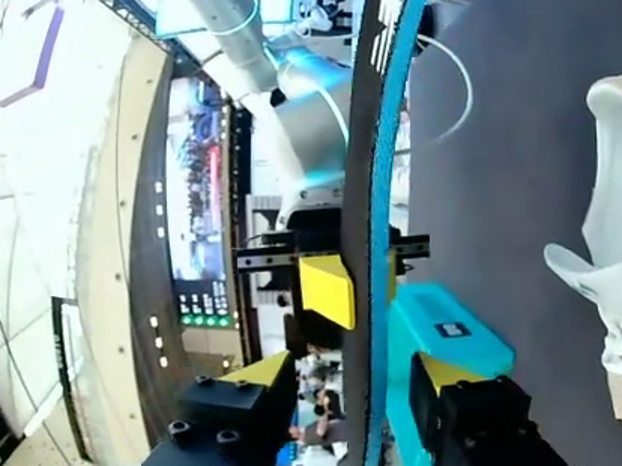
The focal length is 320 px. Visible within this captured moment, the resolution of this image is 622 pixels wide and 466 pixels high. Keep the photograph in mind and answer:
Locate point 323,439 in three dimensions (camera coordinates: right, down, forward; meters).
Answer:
(0.078, 2.650, 3.470)

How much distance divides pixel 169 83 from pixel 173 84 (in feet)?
0.375

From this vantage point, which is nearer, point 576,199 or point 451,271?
point 576,199

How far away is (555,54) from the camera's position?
27.2 centimetres

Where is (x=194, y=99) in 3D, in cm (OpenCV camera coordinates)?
(-242.2, -264.4, 573.7)

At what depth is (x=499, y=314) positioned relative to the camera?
449mm

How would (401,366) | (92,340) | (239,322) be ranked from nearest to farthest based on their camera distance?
(401,366)
(92,340)
(239,322)

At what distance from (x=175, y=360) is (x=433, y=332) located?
660.3 centimetres

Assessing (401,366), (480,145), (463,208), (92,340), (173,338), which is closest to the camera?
(480,145)

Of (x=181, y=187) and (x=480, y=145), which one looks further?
(x=181, y=187)

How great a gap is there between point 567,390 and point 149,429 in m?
6.474

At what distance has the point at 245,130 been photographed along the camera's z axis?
20.609ft

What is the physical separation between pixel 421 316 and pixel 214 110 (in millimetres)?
6294

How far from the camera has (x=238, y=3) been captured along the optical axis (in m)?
0.378

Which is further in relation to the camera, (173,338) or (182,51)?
(173,338)

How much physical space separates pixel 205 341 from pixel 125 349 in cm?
224.9

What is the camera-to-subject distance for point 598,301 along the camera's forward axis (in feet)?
0.399

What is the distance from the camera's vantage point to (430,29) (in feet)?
7.579

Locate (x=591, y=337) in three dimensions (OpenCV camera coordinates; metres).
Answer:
(0.305, 0.119, 0.235)

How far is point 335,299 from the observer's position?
0.128 meters

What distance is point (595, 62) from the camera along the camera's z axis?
0.205 metres

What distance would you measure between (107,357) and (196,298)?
8.243 feet

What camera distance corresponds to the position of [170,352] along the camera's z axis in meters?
5.710
